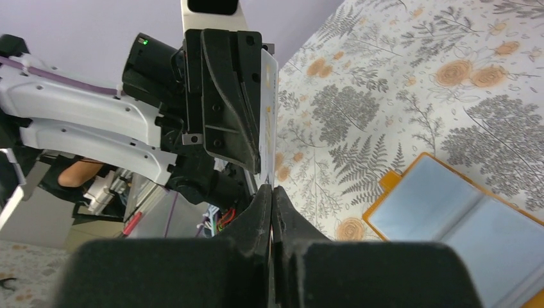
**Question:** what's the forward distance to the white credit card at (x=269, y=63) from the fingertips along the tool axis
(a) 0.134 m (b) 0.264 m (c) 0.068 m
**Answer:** a

